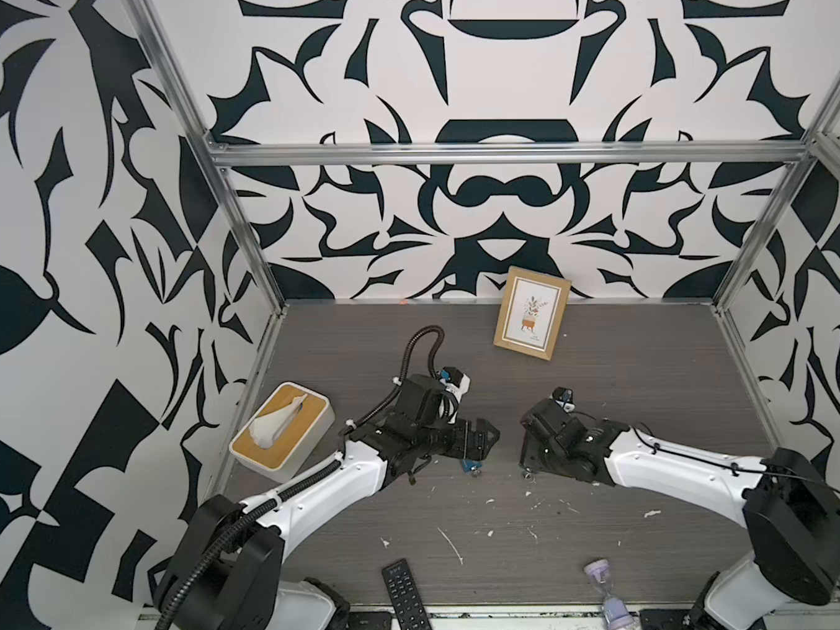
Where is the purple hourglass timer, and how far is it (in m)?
(617, 619), 0.747 m
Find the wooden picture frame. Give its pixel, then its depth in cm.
(531, 310), 109.7 cm
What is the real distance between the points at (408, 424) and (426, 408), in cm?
3.5
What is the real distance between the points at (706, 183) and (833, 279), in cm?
32.2
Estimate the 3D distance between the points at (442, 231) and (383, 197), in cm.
15.8
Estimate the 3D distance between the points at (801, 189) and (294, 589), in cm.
119.3
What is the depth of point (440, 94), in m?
0.882
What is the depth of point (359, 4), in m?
0.771
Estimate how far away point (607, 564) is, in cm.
80.2
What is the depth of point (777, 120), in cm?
92.9
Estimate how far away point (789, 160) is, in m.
0.966
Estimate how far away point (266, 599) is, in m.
0.451
